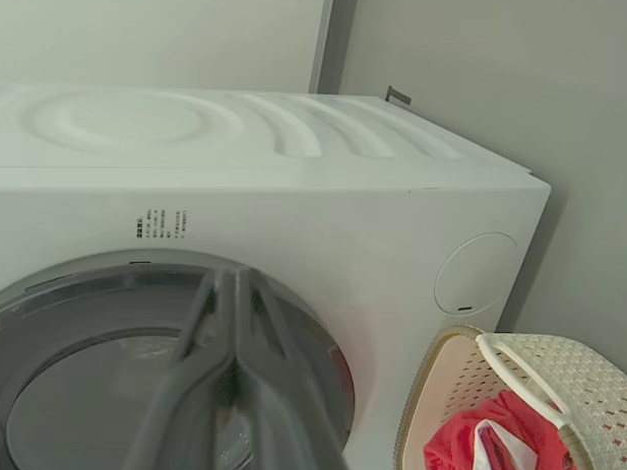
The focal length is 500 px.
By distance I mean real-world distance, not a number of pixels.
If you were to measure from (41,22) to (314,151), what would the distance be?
62.2cm

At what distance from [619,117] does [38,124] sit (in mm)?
571

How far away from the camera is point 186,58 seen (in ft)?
3.049

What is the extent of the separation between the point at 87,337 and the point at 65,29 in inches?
26.13

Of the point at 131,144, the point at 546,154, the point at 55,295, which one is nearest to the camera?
the point at 55,295

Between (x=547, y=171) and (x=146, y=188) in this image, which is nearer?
(x=146, y=188)

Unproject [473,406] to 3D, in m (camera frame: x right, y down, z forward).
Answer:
(0.174, 0.190, 0.582)

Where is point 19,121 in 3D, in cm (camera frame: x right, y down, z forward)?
(-31.3, -12.5, 50.0)

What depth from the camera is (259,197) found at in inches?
17.66

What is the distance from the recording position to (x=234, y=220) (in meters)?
0.450

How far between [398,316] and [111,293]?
0.301 m

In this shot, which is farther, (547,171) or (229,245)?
(547,171)

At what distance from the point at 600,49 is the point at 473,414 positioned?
1.253 ft

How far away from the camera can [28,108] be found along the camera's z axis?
547mm

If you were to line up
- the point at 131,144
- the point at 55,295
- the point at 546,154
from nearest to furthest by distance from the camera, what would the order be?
the point at 55,295 → the point at 131,144 → the point at 546,154

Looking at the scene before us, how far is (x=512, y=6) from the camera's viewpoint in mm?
652

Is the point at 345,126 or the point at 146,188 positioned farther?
the point at 345,126

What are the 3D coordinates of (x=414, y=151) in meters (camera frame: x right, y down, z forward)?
(0.104, -0.089, 0.576)

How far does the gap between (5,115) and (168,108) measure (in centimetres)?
18.8

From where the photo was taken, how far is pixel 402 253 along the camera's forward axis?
51.5 centimetres

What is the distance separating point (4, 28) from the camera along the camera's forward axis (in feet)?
2.651

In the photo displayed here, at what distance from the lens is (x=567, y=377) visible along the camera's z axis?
0.463m

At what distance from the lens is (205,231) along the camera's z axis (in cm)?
44.5
